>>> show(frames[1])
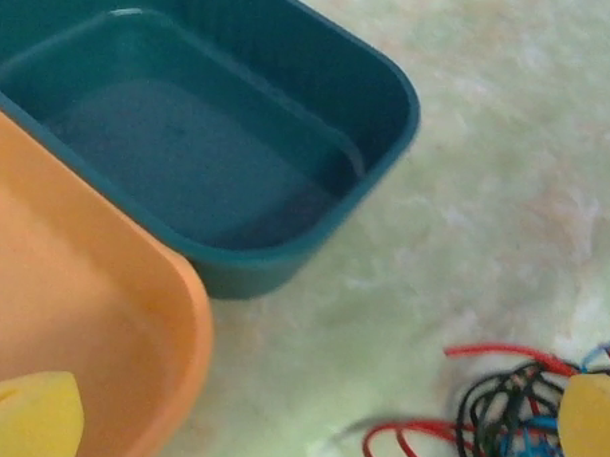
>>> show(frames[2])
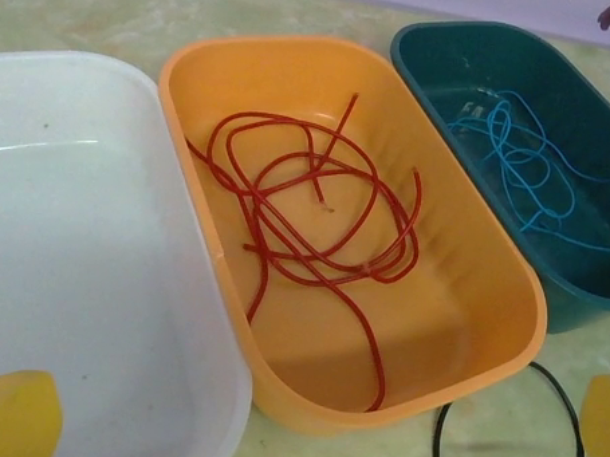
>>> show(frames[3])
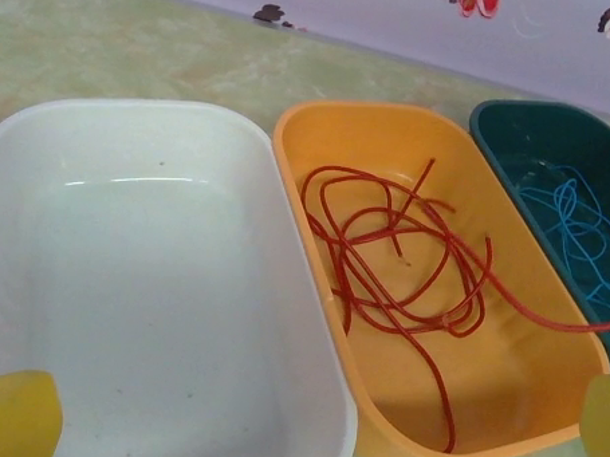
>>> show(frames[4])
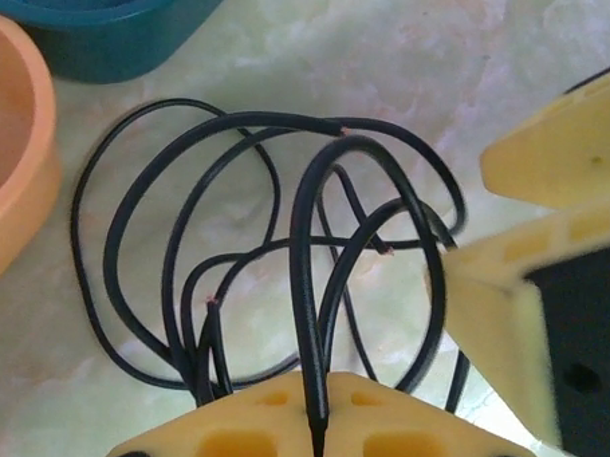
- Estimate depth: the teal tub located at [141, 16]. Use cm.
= 18
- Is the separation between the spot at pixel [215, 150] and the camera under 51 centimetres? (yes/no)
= Yes
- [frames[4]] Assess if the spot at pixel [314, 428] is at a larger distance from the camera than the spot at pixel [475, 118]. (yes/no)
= No
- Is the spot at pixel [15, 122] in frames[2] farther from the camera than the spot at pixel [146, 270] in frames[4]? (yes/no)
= Yes
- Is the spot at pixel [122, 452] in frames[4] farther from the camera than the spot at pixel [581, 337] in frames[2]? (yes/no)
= No
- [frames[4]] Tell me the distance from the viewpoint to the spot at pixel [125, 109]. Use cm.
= 24
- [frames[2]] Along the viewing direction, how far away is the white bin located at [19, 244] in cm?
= 29
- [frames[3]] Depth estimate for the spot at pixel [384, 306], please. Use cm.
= 34
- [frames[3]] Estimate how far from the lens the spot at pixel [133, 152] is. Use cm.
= 34
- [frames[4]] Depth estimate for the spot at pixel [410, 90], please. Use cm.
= 27
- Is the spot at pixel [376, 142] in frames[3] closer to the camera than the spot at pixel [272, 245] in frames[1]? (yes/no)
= No
